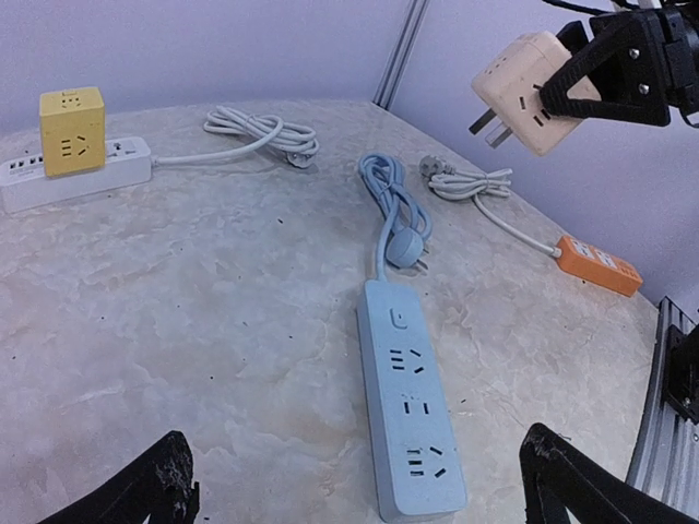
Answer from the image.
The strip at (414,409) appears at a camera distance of 21.3 cm.
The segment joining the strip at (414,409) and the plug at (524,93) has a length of 19.2 cm.
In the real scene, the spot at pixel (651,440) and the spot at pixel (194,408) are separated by 40.3 cm, point to point.
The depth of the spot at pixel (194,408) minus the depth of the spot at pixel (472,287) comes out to -17.3 cm.
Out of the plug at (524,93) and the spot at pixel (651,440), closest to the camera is the plug at (524,93).
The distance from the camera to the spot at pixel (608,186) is 56.8 cm.
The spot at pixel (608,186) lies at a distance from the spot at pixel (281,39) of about 62.7 cm.
